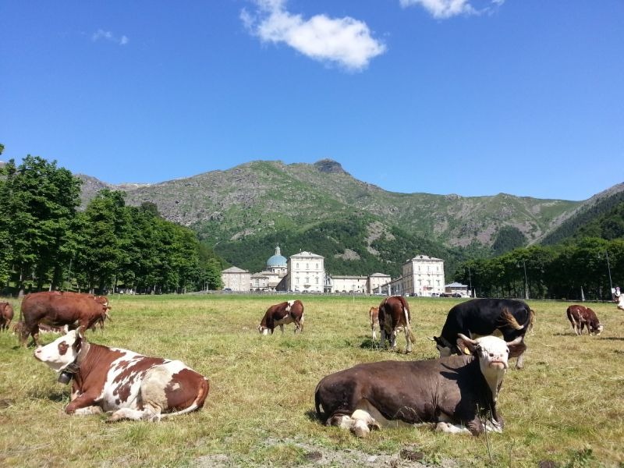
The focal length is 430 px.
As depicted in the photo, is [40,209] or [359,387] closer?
[359,387]

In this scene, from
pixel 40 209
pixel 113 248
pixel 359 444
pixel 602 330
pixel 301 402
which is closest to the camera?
pixel 359 444

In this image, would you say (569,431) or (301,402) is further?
(301,402)

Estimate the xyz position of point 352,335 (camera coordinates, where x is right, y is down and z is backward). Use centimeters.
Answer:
(204, 507, -2158)

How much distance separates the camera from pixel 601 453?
20.0 ft

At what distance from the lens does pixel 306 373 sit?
38.9 feet

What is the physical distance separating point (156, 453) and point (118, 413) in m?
2.16

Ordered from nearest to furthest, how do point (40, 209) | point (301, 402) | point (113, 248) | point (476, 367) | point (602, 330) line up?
point (476, 367) < point (301, 402) < point (602, 330) < point (40, 209) < point (113, 248)

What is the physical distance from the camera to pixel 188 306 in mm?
41250

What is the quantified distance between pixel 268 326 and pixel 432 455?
60.6 ft

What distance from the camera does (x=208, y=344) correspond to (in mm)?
15789

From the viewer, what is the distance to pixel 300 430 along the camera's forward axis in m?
7.13

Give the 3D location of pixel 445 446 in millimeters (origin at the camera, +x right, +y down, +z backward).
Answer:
(1968, 3126, -6375)

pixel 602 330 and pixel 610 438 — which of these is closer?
pixel 610 438

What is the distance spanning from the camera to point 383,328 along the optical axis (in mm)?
18078

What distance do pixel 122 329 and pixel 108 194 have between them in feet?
159

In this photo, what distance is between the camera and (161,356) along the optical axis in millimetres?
13328

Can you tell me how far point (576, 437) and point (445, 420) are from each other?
1.98 metres

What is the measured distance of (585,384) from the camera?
35.8 feet

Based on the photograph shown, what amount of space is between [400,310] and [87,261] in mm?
50435

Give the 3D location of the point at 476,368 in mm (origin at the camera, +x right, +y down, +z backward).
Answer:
(2934, 2393, -7707)

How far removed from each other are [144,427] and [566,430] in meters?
6.98

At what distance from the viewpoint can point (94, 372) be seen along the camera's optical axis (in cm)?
872
